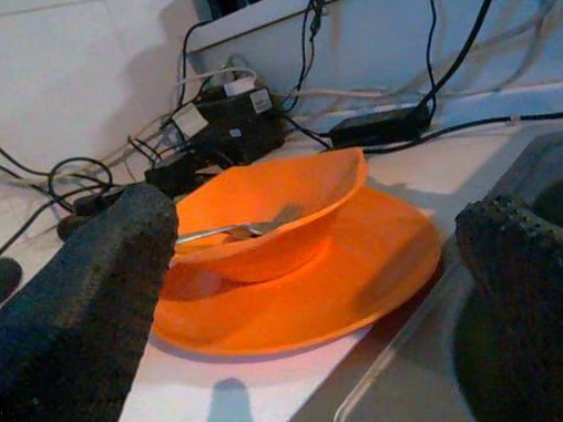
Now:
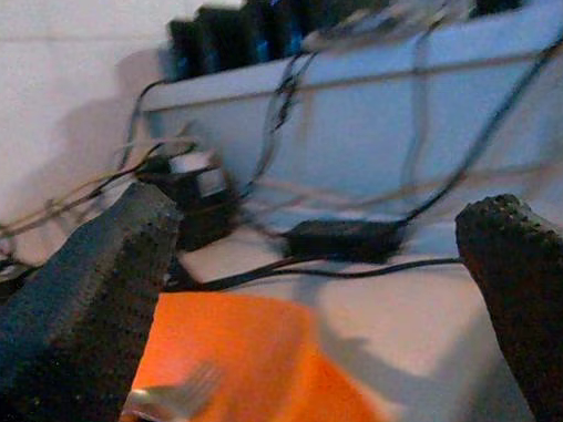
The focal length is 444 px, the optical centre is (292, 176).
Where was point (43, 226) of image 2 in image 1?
[128, 159]
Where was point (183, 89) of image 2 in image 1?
[222, 24]
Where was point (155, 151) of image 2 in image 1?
[207, 83]
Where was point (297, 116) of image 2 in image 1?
[326, 28]
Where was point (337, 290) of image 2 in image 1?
[379, 161]
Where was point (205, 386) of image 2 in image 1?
[287, 217]
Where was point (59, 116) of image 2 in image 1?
[122, 65]
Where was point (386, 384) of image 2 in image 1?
[420, 202]
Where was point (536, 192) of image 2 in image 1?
[538, 52]
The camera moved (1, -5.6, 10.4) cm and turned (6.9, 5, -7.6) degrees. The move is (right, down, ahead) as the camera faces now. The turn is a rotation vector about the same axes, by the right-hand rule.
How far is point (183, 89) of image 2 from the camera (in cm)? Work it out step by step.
Same point in image 1: (222, 24)
Lens distortion: small
Without the rotation = (222, 24) rotated by (-6.9, -5, 7.6) degrees = (202, 69)
Parallax in y = 69 - 89 = -20 px
Pixels from centre = 69 - 176 = -107 px
Depth = (focal length * move down - pixels from centre * move ahead) / parallax = (444 * (-5.6) - (-107) * 10.4) / (-20) = (-2486.4 - (-1112.8)) / (-20) = -1373.6 / (-20) = 68.7 cm
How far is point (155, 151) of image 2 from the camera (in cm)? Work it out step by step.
Same point in image 1: (207, 83)
Lens distortion: small
Without the rotation = (207, 83) rotated by (-6.9, -5, 7.6) degrees = (178, 123)
Parallax in y = 123 - 151 = -28 px
Pixels from centre = 123 - 176 = -53 px
Depth = (focal length * move down - pixels from centre * move ahead) / parallax = (444 * (-5.6) - (-53) * 10.4) / (-28) = (-2486.4 - (-551.2)) / (-28) = -1935.2 / (-28) = 69.1 cm
